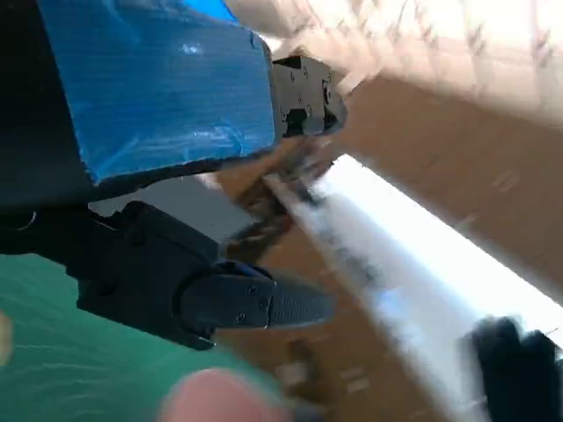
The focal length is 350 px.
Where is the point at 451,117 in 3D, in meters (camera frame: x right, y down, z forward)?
(1.185, -0.663, 2.371)

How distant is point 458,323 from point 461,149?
3.523ft

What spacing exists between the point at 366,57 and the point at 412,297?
285.5cm

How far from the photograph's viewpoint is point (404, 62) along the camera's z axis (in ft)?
11.25

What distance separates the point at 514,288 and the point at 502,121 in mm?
1056

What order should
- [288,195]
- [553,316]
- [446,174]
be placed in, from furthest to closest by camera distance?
1. [288,195]
2. [446,174]
3. [553,316]

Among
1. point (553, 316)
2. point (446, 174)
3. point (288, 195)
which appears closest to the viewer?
point (553, 316)

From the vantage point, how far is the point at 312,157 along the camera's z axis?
10.356ft

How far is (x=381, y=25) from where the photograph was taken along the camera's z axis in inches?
132.69

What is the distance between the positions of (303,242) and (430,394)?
4.297ft

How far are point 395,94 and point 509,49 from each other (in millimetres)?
836

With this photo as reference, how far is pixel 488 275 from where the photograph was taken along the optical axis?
69.70 inches

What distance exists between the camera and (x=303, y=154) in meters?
3.22

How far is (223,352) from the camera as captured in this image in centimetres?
59.9

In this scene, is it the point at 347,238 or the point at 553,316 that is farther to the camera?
the point at 347,238

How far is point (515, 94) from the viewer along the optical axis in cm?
262.3

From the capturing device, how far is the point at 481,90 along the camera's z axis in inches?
112.80

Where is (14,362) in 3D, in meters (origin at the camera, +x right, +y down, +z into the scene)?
(-0.227, 0.128, 0.292)

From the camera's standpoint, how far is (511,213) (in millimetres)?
1777

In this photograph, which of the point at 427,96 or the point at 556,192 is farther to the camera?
the point at 427,96

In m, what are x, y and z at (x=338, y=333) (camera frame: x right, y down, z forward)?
(0.331, 0.690, 1.969)

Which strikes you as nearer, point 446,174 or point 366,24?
point 446,174

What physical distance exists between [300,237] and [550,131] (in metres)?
1.67
